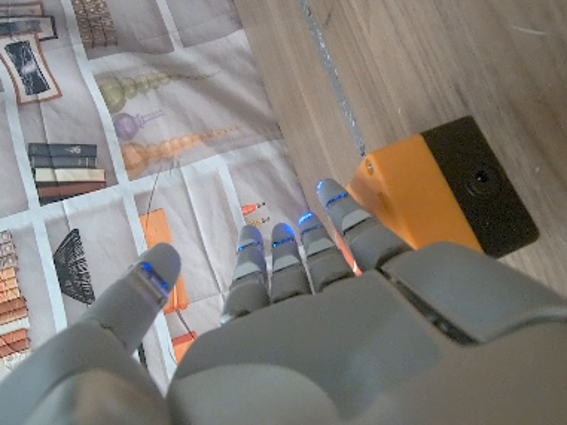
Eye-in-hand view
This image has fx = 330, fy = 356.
How do the surface at column 554, row 182 and the surface at column 21, row 204 compare, which is closer to the camera? The surface at column 554, row 182.
please estimate depth for the surface at column 517, row 286
[m] 0.064 m.
Work out how far the surface at column 0, row 324 is from the camera's viewpoint. [m] 0.480 m.
Tell me the distance from the viewpoint to the surface at column 15, row 222. [m] 0.512 m.
Quick one: depth of the surface at column 37, row 213, in m? 0.518 m.
